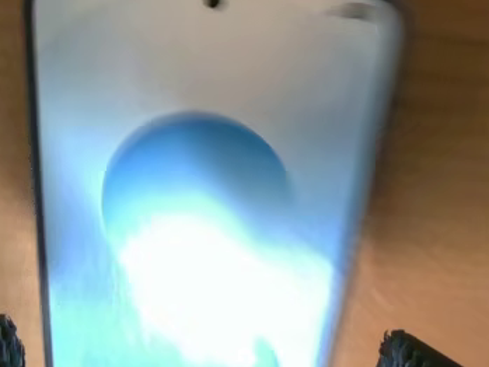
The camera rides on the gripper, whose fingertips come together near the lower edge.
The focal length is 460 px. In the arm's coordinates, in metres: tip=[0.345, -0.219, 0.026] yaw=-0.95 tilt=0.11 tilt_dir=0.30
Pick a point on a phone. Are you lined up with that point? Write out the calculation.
Phone: pixel (213, 73)
Where the gripper would land: (192, 291)
Gap right in the image: about 0.004 m
Gap up in the image: about 0.056 m
Image right, in the arm's axes = (cos(yaw), sin(yaw)) = (cos(-0.95), sin(-0.95)) = (0.582, -0.813)
Image up, in the arm's axes = (-sin(yaw), cos(yaw)) = (0.813, 0.582)
Move = gap right * image right + gap up * image up = 0.004 * (0.582, -0.813) + 0.056 * (0.813, 0.582) = (0.048, 0.029) m
Target = tip + move = (0.345, -0.219) + (0.048, 0.029) = (0.393, -0.190) m
Distance to move = sqrt(0.048^2 + 0.029^2) = 0.056 m
Lined up (within 0.02 m)? 0.056 >= 0.02, so no
